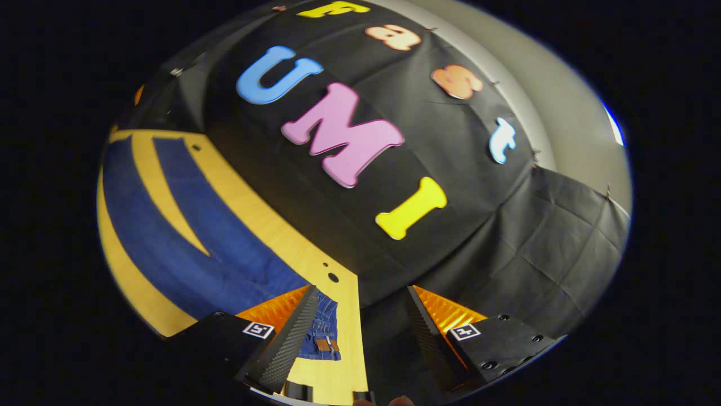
### What's the z-distance of the point at x=443, y=156 from the camera?
62.6 cm.

### Quick one: the point at x=437, y=161 nearer the lens than the point at x=406, y=257?
yes

### What's the z-distance of the point at x=293, y=123 from the camera?
That's 55.6 cm.

### Looking at this photo, what's the depth of the point at x=352, y=161?
61.7 cm, roughly.

